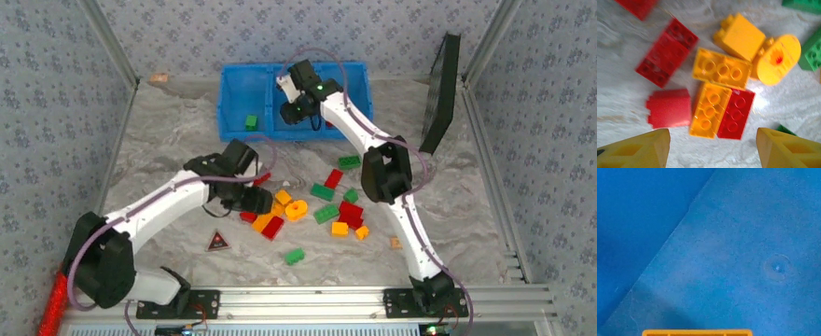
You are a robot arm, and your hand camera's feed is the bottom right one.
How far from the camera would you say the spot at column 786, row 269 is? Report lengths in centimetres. about 17.3 cm
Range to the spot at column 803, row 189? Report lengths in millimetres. about 180 mm
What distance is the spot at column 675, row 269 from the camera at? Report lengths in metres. about 0.173 m
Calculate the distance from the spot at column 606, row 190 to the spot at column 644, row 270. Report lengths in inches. about 3.7 in
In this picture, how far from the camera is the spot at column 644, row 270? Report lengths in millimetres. about 172 mm
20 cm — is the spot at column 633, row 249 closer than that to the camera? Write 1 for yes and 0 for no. 1
